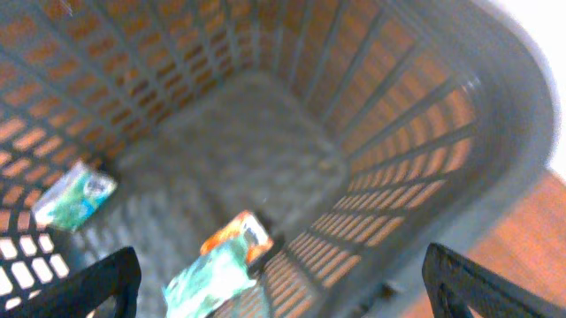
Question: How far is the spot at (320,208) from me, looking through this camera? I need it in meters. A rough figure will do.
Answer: 0.38 meters.

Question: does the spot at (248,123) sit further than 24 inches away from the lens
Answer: No

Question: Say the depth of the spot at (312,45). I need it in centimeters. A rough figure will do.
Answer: Looks like 31 centimeters.

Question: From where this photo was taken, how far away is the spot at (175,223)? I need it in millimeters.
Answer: I'd say 373 millimeters.

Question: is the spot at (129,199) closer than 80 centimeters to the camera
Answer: Yes

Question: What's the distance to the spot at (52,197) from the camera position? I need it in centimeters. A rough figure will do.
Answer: Around 32 centimeters.

